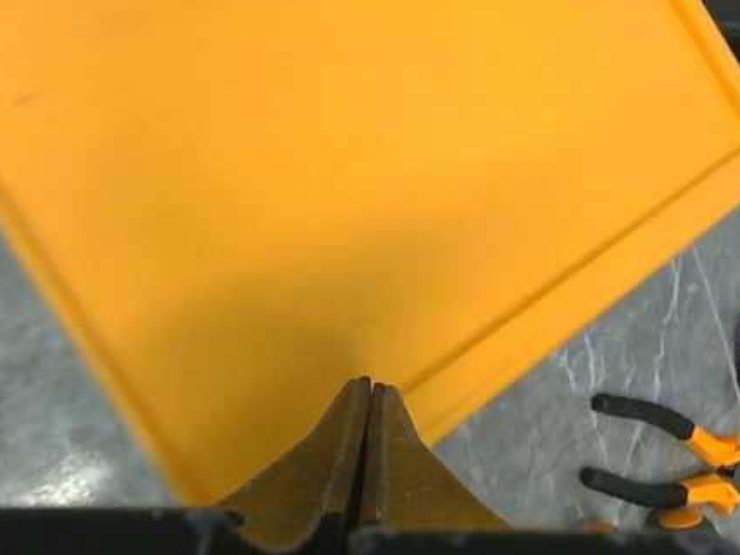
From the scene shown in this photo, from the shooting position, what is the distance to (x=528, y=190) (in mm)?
197

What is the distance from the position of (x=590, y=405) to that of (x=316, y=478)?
297 millimetres

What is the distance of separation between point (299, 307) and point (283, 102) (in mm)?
54

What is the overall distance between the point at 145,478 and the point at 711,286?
335 millimetres

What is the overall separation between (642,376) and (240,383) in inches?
11.13

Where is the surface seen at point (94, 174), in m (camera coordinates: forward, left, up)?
(0.159, 0.063, 0.023)

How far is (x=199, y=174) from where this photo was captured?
0.167 m

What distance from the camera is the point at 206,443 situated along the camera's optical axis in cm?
15.2

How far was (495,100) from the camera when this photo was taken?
0.201m

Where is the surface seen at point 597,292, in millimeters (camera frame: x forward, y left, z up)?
(195, -67, -4)

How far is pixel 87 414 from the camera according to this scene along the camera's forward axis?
0.916 feet

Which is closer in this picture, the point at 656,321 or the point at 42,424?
the point at 42,424

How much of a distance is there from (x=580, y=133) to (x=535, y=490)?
19.9 centimetres

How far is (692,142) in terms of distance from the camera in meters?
0.222

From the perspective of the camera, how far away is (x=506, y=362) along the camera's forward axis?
17.9 centimetres

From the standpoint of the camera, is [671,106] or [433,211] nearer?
[433,211]

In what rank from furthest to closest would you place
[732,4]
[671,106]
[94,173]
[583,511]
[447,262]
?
[583,511] > [732,4] > [671,106] > [447,262] > [94,173]

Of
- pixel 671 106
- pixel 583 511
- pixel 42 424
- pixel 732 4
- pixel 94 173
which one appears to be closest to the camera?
pixel 94 173

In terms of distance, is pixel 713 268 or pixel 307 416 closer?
pixel 307 416

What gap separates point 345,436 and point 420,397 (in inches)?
2.50

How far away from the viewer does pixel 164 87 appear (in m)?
0.169

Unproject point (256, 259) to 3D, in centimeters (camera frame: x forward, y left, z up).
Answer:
(16.6, 2.7, 0.4)

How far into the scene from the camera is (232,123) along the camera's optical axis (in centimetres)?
17.3
